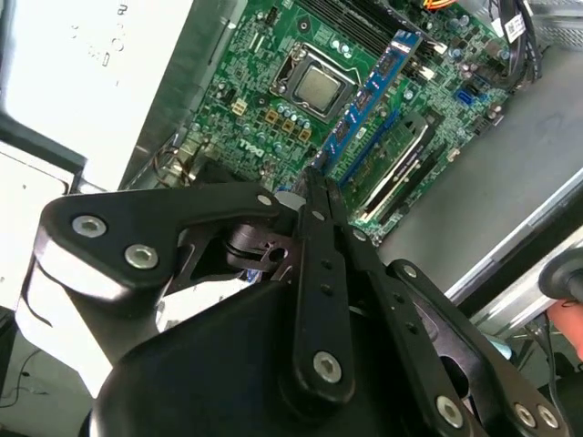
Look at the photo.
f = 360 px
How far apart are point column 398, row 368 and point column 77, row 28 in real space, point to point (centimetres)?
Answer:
About 21.5cm.
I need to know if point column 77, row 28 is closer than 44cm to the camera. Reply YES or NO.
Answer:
YES.
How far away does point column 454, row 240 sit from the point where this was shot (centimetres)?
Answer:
About 30.9cm.
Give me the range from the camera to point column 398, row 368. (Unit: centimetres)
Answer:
About 7.7cm.
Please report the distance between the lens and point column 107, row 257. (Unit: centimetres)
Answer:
About 7.0cm.
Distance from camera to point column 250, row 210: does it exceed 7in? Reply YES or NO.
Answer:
NO.
